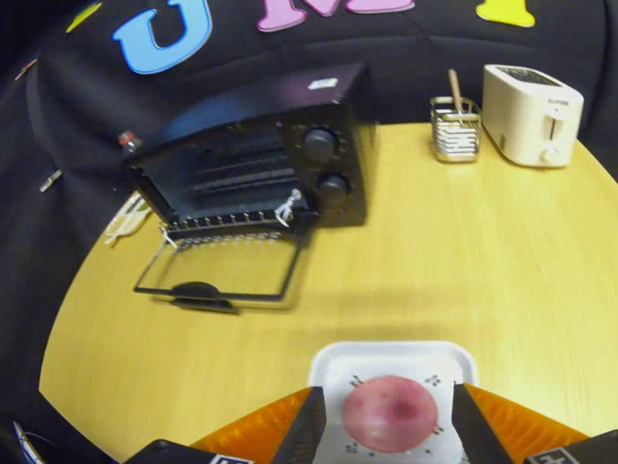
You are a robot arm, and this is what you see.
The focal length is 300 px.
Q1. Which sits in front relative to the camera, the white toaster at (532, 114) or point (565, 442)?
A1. Point (565, 442) sits closer.

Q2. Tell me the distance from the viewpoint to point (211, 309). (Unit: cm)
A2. The depth is 37.3 cm.

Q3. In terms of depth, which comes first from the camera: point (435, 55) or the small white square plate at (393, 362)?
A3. The small white square plate at (393, 362), by the look of it.

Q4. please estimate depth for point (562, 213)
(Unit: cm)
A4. 30.1 cm from the camera.

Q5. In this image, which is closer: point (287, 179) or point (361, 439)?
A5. Point (361, 439) is closer to the camera.

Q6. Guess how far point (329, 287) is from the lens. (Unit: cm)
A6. Point (329, 287) sits about 34.0 cm away.

